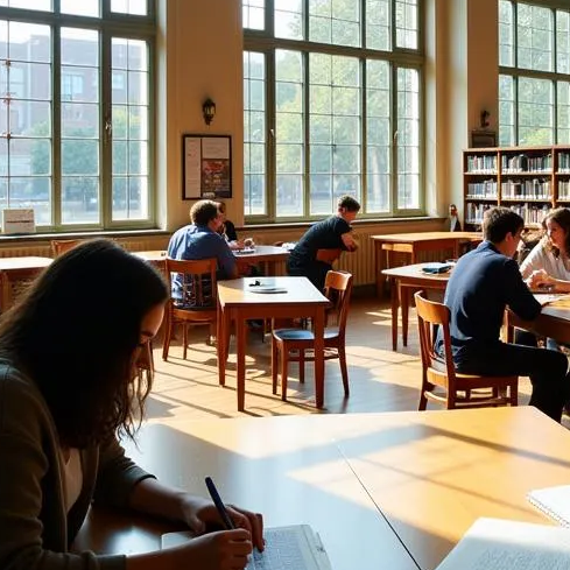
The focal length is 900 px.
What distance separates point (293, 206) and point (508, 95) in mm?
3528

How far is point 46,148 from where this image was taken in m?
8.28

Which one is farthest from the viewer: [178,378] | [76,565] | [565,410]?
[178,378]

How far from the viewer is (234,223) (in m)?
9.25

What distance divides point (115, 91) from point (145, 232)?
4.45 ft

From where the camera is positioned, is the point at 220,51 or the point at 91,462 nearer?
the point at 91,462

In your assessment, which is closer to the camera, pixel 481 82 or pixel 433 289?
pixel 433 289

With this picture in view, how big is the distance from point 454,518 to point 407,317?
5681 mm

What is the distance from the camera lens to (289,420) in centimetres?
240

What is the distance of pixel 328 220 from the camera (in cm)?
741

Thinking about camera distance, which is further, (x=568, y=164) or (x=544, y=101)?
(x=544, y=101)

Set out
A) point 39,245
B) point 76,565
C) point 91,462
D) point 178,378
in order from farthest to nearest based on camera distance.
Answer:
point 39,245 → point 178,378 → point 91,462 → point 76,565

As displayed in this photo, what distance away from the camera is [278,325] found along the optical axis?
824 cm

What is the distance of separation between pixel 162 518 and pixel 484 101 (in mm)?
9587

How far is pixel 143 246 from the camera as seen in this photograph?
8642 mm

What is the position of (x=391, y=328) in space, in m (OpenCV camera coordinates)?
(0.98, 0.39, 8.32)

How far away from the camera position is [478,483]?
1853 millimetres

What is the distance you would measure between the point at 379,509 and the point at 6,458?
0.72 m

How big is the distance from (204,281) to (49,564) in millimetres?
5417

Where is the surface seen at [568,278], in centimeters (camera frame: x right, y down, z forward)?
(174, -4, 540)

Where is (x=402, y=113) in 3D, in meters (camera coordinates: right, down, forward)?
(1.41, -2.06, 10.67)

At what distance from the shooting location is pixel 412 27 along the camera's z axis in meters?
10.7

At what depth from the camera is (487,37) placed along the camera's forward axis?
1053 cm
